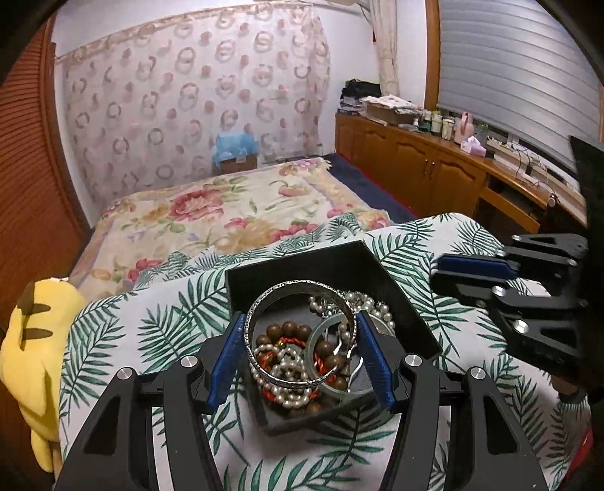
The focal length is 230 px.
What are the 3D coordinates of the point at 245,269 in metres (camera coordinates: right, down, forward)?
(-0.047, 0.010, 0.189)

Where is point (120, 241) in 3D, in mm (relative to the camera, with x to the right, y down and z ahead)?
(-742, -66, 736)

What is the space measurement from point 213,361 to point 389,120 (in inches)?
71.92

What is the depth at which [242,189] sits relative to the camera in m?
1.086

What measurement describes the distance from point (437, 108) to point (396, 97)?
0.355 m

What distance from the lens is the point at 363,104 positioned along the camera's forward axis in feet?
5.236

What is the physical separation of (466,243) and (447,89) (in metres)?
1.806

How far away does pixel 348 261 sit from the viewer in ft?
0.712

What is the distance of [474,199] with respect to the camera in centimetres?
100.6

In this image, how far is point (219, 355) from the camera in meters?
0.082

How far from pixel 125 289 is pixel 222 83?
5.581 ft

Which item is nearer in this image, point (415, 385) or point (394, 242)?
point (415, 385)

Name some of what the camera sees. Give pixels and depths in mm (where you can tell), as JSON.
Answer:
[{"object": "black box", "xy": [399, 302], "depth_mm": 171}, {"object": "silver bangle", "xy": [302, 332]}]

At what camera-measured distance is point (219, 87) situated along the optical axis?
55.11 inches

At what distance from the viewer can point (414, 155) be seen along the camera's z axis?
131.7 centimetres

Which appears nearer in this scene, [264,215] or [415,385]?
[415,385]

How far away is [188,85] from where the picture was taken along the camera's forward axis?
1277mm

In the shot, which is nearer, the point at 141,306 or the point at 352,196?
the point at 141,306
